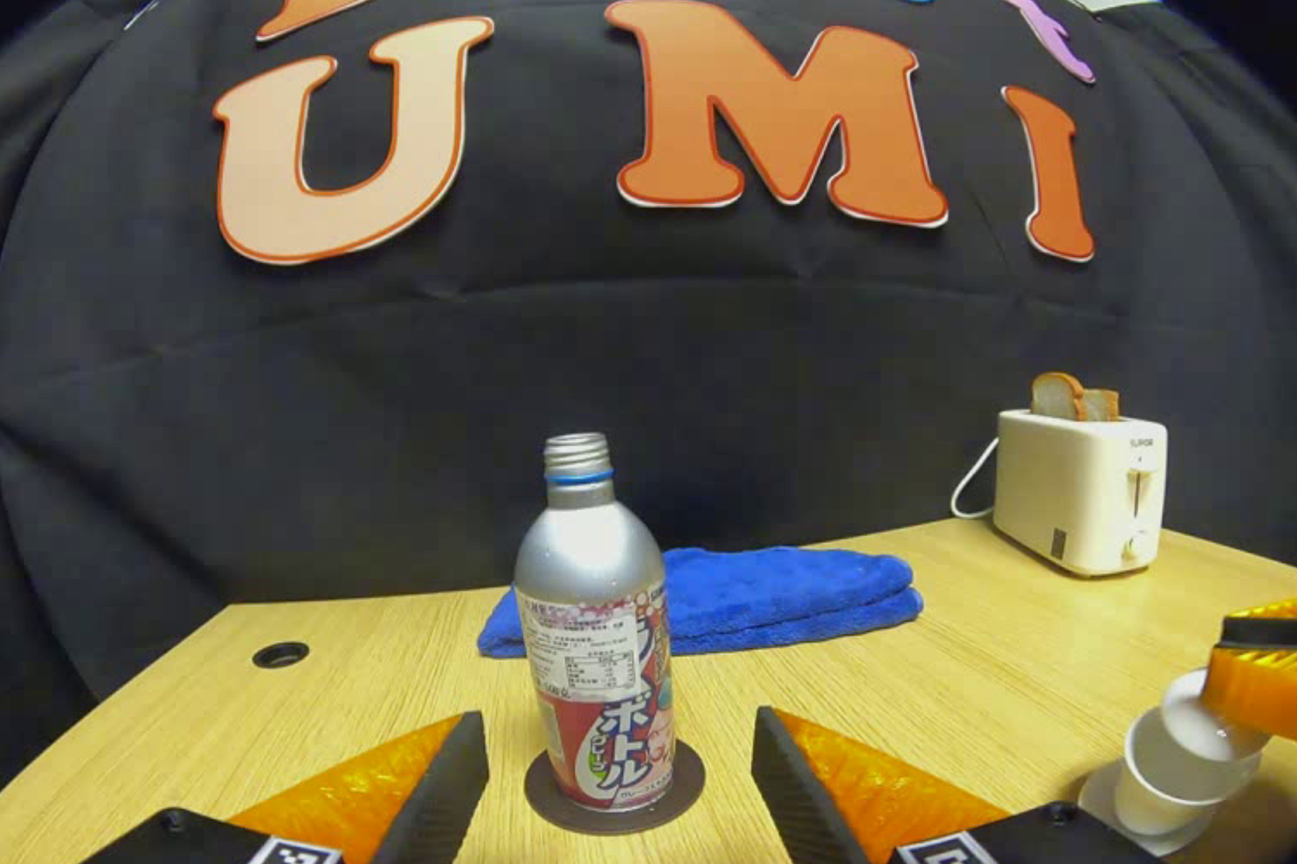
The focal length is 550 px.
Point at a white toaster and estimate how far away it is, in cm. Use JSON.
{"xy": [1080, 493], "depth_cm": 36.7}
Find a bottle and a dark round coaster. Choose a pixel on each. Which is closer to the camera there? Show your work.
Bottle: at (594, 638), depth ≈ 19.8 cm
Dark round coaster: at (541, 783), depth ≈ 25.3 cm
Compare the depths: 19.8 < 25.3
Closer to the camera: bottle
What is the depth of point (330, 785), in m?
0.098
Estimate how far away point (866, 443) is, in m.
0.542
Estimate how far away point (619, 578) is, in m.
0.197
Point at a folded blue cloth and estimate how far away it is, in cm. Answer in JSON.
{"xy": [786, 593], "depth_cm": 40.1}
